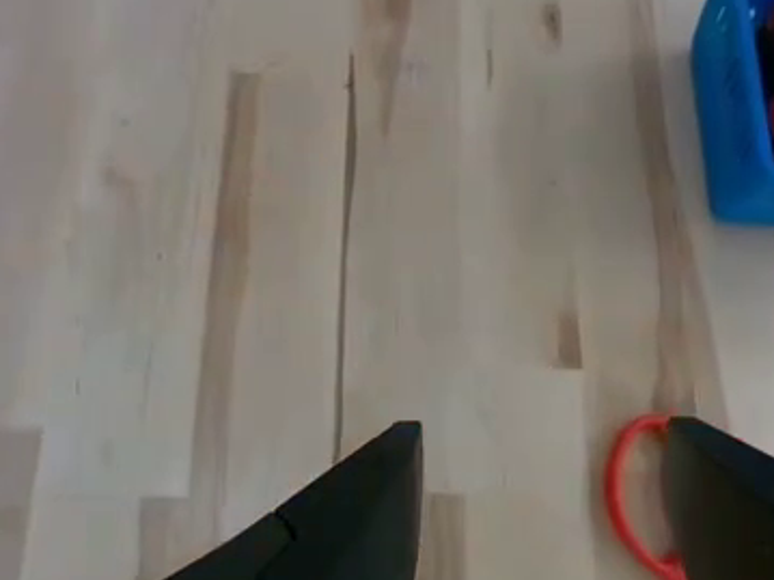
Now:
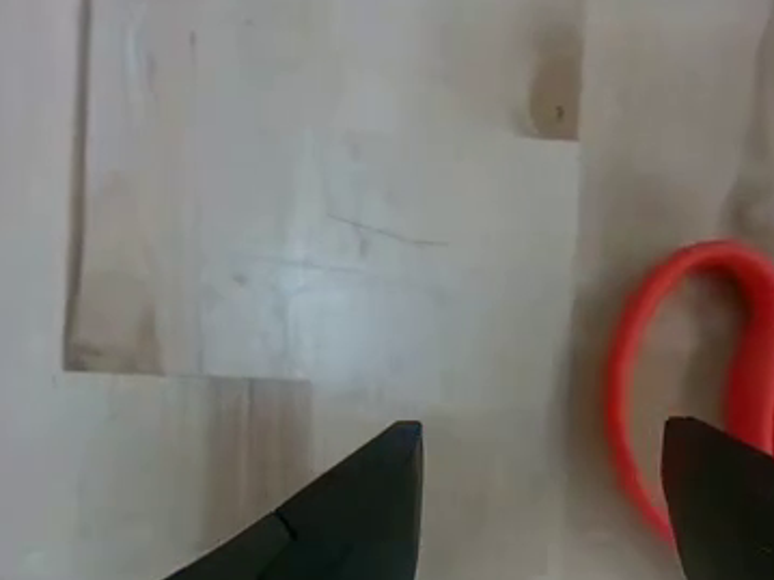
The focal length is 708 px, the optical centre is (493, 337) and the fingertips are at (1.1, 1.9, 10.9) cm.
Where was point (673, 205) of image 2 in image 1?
[628, 398]
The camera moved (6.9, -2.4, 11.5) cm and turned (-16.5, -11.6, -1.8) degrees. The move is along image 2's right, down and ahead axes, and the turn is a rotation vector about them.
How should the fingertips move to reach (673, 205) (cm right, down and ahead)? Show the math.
Same point in image 1: (628, 398)
Lens distortion: small
With the camera's turn undone = (628, 398) rotated by (16.5, 11.6, 1.8) degrees = (791, 196)
Parallax in x = 791 - 673 = 118 px
Pixels from centre = 791 - 493 = 298 px
Depth = (focal length * move right - pixels from centre * move ahead) / parallax = (708 * 6.9 - 298 * 11.5) / 118 = (4885.2 - 3427) / 118 = 1458.2 / 118 = 12.4 cm
Right of the camera = (x - centre x) * depth / focal length = (673 - 493) * 12.4 / 708 = 3.2 cm
Down from the camera = (y - centre y) * depth / focal length = (205 - 337) * 12.4 / 708 = -2.3 cm
From the fingertips = (right, down, depth) - fingertips = (3.2, -2.3, 12.4) - (1.1, 1.9, 10.9) = (2.1, -4.2, 1.5) cm
Between the fingers? no
